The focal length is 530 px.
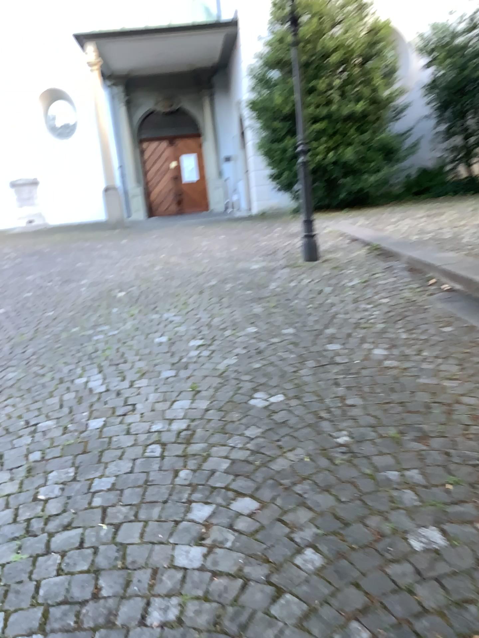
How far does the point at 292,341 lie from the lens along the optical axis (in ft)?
11.5

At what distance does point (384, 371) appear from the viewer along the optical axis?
295 centimetres

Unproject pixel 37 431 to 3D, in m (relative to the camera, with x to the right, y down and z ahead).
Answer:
(-1.01, 0.60, 2.66)

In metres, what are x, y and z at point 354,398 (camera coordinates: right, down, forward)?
(0.59, 0.44, 2.68)

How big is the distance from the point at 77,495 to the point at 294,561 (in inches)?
36.5

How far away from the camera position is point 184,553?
1.75 m

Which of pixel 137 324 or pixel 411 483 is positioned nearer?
pixel 411 483

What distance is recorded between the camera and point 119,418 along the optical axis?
2.69 m

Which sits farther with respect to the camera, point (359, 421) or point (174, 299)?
point (174, 299)

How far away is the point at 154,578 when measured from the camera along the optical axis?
65.4 inches

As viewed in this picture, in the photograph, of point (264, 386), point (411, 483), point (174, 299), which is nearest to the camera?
point (411, 483)

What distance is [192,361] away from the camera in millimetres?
3312

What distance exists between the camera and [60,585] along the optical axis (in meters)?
1.67

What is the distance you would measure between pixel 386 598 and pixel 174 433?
48.9 inches

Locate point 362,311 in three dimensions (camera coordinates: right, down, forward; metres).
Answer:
(0.93, 0.00, 3.99)

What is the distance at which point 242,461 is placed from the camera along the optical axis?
7.33 feet

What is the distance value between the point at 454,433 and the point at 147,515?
4.31 ft

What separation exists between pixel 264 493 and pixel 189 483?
31cm

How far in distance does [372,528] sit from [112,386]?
1775 mm

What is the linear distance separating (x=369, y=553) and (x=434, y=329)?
214cm

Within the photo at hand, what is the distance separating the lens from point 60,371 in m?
3.39

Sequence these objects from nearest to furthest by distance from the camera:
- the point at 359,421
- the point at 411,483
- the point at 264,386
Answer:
the point at 411,483, the point at 359,421, the point at 264,386

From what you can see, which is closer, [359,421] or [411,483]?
[411,483]
